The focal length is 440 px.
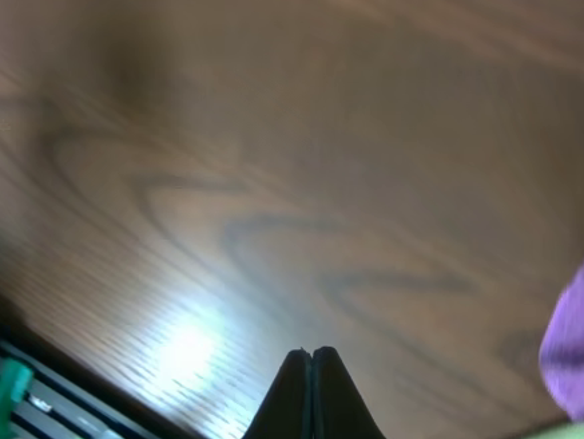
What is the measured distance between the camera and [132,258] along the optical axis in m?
0.390

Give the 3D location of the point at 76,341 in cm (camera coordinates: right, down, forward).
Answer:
(-19.2, 10.9, 39.1)

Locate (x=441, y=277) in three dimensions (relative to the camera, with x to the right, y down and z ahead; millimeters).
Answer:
(115, 45, 329)

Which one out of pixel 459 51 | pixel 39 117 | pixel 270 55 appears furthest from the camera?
pixel 39 117

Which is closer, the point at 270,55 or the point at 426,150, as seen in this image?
the point at 426,150

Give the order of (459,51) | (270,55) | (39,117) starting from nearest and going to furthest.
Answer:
(459,51)
(270,55)
(39,117)

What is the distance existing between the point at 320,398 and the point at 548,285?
30.5 centimetres

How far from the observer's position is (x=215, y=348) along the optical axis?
0.362 m

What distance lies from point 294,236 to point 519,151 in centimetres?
18.9

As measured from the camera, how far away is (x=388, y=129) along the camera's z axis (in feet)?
1.165

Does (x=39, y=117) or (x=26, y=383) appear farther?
(x=39, y=117)

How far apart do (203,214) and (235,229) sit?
0.107 ft

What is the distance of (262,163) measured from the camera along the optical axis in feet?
1.231

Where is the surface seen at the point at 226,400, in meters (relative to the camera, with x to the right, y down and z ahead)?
(-0.053, 0.148, 0.353)

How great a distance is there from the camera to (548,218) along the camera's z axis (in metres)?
0.318

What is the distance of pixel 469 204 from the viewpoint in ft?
1.092

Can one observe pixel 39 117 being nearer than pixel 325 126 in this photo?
No

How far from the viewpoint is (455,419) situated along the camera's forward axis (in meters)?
0.312

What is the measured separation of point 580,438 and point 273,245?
0.830 feet

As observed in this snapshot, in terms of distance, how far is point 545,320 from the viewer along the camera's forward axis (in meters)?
0.309

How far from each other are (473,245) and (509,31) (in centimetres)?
17.7

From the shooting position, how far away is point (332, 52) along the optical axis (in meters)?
0.375

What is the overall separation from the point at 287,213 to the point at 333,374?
0.944 feet
